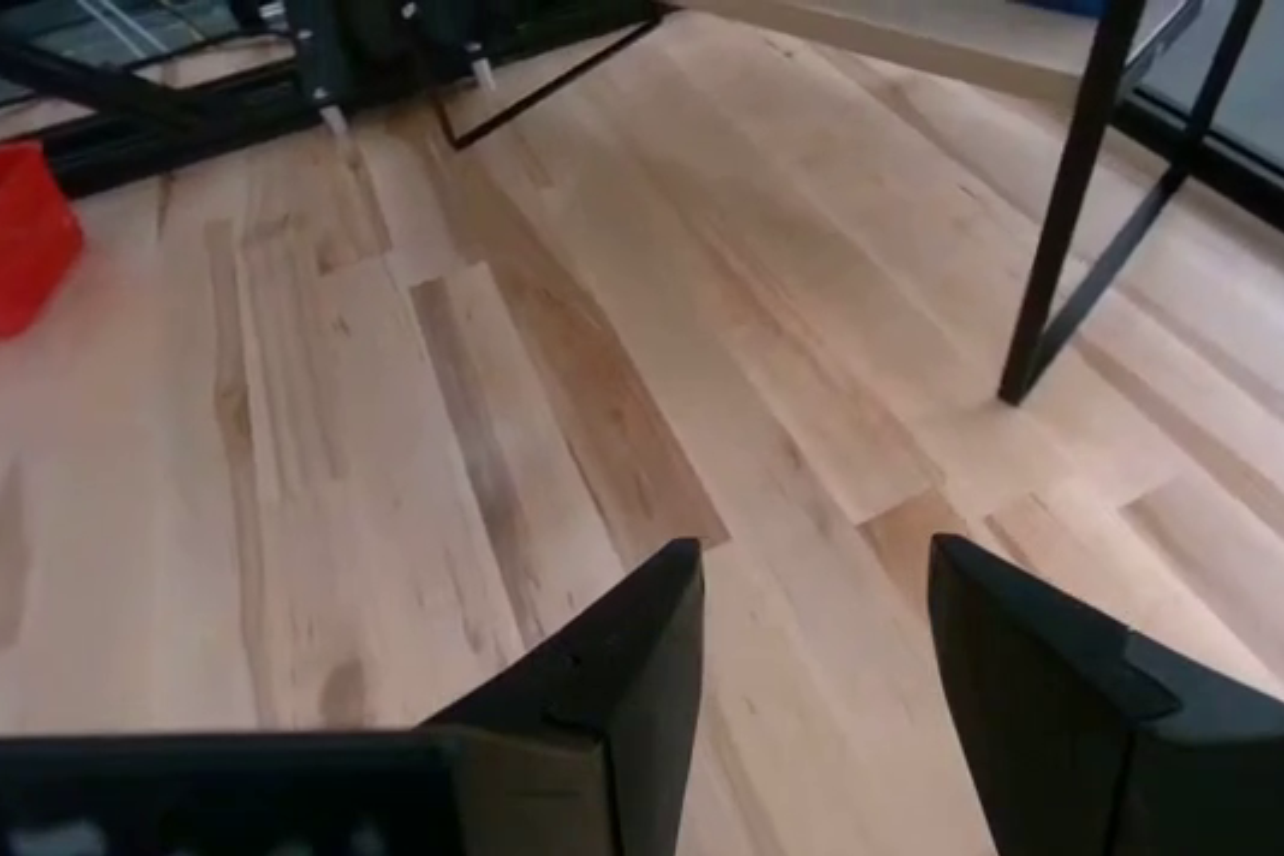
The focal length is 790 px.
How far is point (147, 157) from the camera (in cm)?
52.1
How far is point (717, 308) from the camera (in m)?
0.393
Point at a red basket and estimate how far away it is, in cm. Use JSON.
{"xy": [22, 224], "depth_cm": 43.0}
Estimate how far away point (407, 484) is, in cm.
34.1
